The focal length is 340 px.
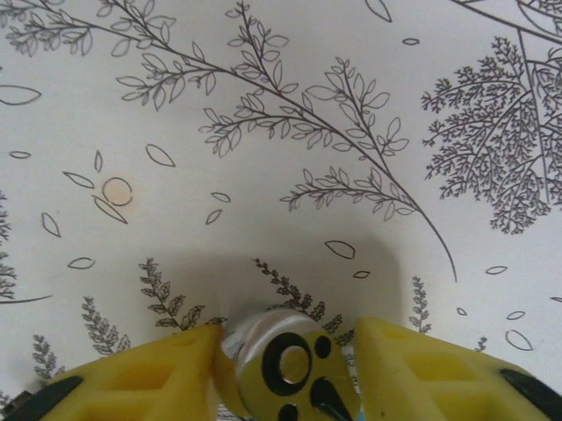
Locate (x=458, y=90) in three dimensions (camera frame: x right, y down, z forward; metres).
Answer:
(0.043, -0.030, 0.084)

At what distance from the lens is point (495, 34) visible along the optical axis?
82mm

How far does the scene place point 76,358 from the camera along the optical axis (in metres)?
0.09

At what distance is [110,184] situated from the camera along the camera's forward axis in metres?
0.09

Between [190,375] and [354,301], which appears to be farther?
[354,301]

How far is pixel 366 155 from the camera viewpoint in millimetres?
86

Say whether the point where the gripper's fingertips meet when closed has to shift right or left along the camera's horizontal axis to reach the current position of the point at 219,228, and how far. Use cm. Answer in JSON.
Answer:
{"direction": "left", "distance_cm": 1.9}

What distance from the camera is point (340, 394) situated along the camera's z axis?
8.3 cm

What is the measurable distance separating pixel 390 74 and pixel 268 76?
0.097 ft

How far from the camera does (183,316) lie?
92 millimetres

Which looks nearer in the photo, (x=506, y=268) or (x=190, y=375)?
(x=190, y=375)

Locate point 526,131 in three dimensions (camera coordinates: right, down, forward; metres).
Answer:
(0.062, -0.020, 0.087)

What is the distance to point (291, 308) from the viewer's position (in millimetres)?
89

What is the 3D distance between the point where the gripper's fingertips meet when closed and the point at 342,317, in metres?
0.01

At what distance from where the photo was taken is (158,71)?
0.08 m

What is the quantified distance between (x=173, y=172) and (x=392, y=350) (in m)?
0.07

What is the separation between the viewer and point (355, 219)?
0.09 m

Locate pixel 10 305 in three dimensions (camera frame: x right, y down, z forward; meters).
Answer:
(-0.073, 0.025, 0.090)

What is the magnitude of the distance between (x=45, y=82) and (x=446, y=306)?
118mm

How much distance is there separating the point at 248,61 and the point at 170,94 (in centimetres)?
2.0

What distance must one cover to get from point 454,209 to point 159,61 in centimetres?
8.3

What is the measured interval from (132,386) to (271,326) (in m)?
0.03

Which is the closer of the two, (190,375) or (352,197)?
(190,375)

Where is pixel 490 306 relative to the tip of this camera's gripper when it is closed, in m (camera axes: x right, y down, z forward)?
(0.056, -0.007, 0.002)
